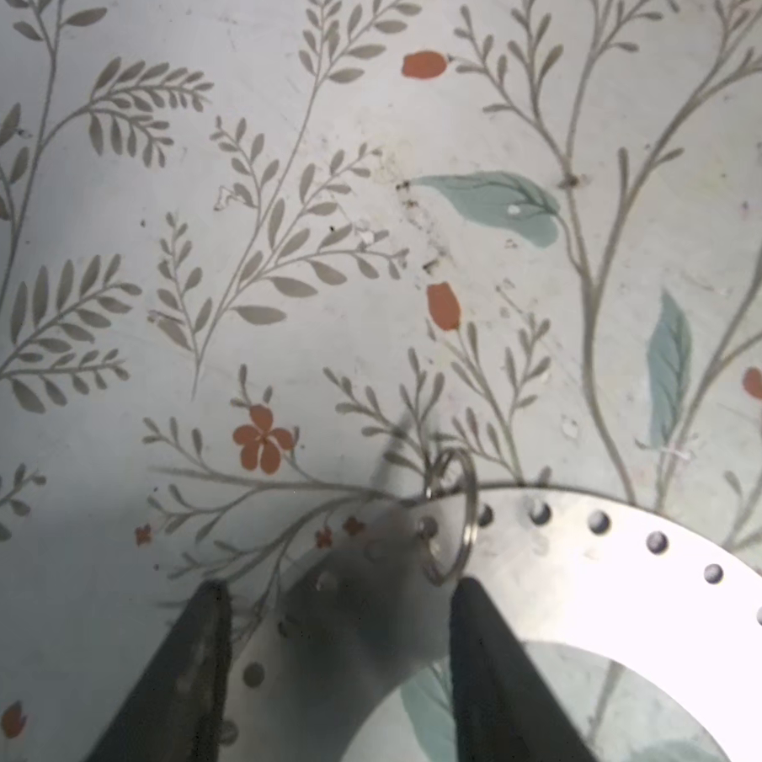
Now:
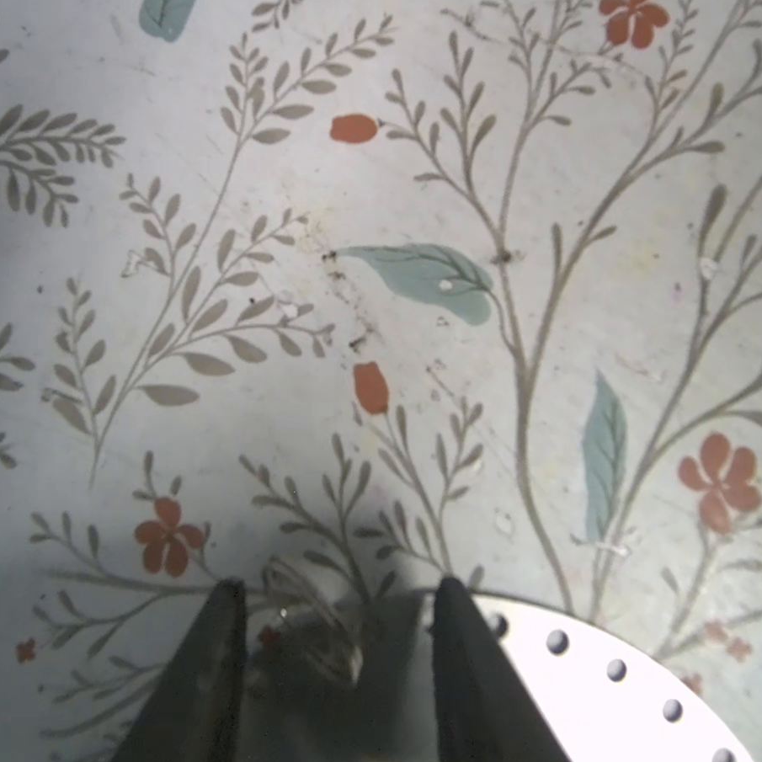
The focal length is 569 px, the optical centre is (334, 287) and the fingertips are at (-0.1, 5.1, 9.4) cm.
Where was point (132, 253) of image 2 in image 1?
[223, 189]
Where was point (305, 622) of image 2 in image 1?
[385, 514]
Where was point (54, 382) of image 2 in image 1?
[158, 305]
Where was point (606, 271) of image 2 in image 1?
[673, 192]
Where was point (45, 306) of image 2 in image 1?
[147, 238]
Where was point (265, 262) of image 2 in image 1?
[343, 193]
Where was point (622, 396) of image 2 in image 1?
[687, 310]
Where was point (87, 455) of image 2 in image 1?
[190, 368]
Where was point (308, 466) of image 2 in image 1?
[386, 377]
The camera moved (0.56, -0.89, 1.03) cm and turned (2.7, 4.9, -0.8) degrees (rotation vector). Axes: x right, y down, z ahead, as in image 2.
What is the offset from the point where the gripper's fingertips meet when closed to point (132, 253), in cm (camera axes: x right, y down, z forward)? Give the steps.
In image 1: (223, 189)
Lens distortion: small
Without the rotation = (223, 189) rotated by (-2.7, -4.9, 0.8) degrees = (174, 213)
Parallax in x = 174 - 132 = 42 px
Pixels from centre = 174 - 334 = -160 px
Depth = (focal length * move right - pixels from centre * move ahead) / parallax = (569 * 0.56 - (-160) * 1.03) / 42 = (318.64 - (-164.8)) / 42 = 483.44 / 42 = 11.5 cm
Right of the camera = (x - centre x) * depth / focal length = (132 - 334) * 11.5 / 569 = -4.1 cm
Down from the camera = (y - centre y) * depth / focal length = (253 - 287) * 11.5 / 569 = -0.7 cm
From the fingertips = (right, down, depth) - fingertips = (-4.1, -0.7, 11.5) - (-0.1, 5.1, 9.4) = (-4.0, -5.8, 2.1) cm
If I closed now, would that point be between the fingertips? no
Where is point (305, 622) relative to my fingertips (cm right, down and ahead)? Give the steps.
In image 1: (385, 514)
Lens distortion: small
Without the rotation = (385, 514) rotated by (-2.7, -4.9, 0.8) degrees = (333, 545)
Parallax in y = 545 - 622 = -77 px
Pixels from centre = 545 - 287 = 258 px
Depth = (focal length * move down - pixels from centre * move ahead) / parallax = (569 * (-0.89) - 258 * 1.03) / (-77) = (-506.41 - 265.74) / (-77) = -772.15 / (-77) = 10.0 cm
Right of the camera ~ -0.5 cm
Down from the camera ~ 5.5 cm
From the fingertips = (right, down, depth) - fingertips = (-0.5, 5.5, 10.0) - (-0.1, 5.1, 9.4) = (-0.4, 0.4, 0.6) cm
If I closed now, would that point be between the fingertips? yes
